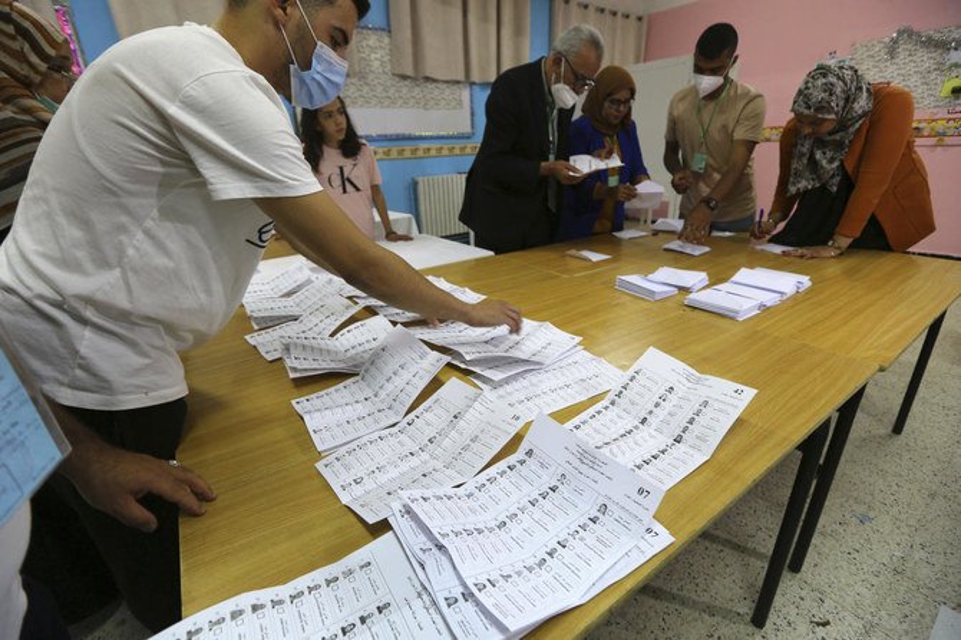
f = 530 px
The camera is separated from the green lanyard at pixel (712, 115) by 78.9 inches.
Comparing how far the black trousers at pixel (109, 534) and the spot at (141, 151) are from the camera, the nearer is the spot at (141, 151).
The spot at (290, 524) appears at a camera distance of 25.0 inches.
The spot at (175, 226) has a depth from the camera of 27.0 inches.
